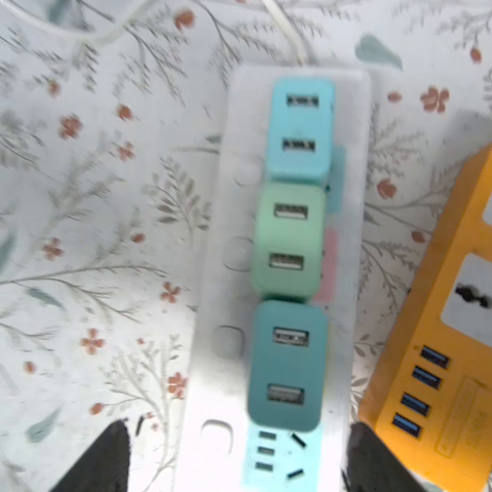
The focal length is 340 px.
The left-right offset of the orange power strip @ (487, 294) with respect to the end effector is 0.11 meters right.
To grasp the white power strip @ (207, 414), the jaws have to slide left.
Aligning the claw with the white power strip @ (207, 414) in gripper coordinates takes 0.02 meters left and 0.05 meters down.
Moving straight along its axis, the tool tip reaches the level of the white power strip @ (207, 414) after 0.05 meters.
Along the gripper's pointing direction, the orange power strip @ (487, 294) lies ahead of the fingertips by 0.07 meters.
